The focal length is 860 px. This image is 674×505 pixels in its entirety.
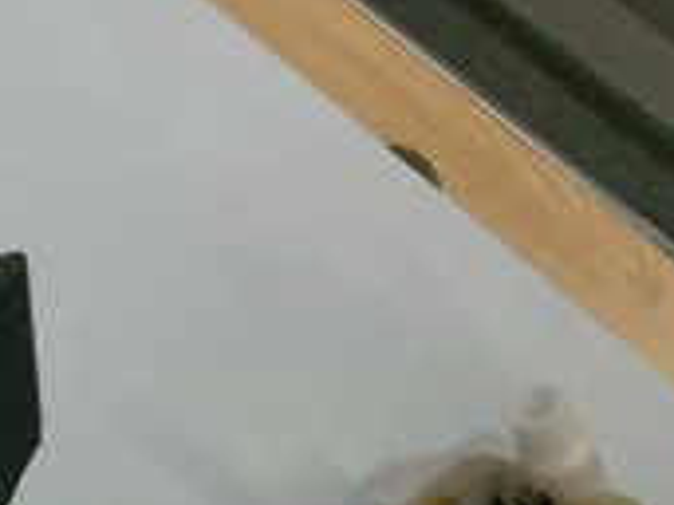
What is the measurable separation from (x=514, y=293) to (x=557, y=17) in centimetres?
119.7

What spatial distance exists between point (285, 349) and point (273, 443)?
44 mm

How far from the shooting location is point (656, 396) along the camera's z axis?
0.442m

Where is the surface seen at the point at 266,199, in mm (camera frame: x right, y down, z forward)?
(-35, -26, 418)

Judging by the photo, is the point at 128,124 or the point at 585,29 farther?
the point at 585,29

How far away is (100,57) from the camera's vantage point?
0.426 m

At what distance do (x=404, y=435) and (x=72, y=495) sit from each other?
14.4 centimetres

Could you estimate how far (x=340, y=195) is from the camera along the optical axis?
43.3cm

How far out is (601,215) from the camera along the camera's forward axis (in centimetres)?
51.4

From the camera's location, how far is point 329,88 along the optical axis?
1.605 feet

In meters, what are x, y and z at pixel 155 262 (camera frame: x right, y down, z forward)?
(-0.082, 0.004, 0.384)

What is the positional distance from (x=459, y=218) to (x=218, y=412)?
16.8 cm

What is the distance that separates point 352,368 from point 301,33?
214 mm

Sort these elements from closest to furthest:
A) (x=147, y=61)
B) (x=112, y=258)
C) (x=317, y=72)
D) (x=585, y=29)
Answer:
(x=112, y=258), (x=147, y=61), (x=317, y=72), (x=585, y=29)

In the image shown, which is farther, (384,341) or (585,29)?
(585,29)

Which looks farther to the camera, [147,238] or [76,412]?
[147,238]

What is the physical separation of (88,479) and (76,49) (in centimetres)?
21.4

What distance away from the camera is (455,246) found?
0.441 meters

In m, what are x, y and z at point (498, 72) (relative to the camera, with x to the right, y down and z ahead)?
(0.262, -0.294, 1.412)

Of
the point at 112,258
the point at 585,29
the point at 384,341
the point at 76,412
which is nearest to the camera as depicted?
the point at 76,412

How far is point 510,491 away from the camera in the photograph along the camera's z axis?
24.9 cm

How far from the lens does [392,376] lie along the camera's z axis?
0.396 metres

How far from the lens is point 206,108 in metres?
0.432
